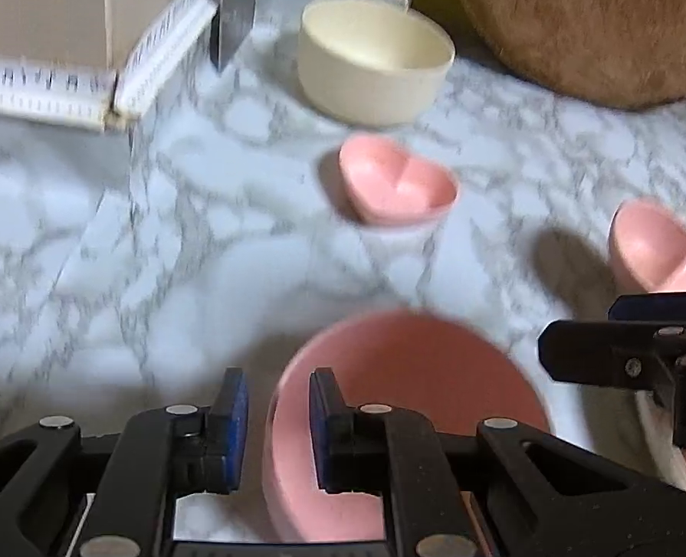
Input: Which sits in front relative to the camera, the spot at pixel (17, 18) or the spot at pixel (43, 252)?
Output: the spot at pixel (17, 18)
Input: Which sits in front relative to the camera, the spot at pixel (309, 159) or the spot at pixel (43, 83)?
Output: the spot at pixel (43, 83)
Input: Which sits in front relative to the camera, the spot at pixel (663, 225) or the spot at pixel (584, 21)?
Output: the spot at pixel (663, 225)
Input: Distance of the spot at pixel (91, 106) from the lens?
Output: about 0.271 m
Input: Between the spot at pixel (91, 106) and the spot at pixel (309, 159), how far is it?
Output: about 0.148 m
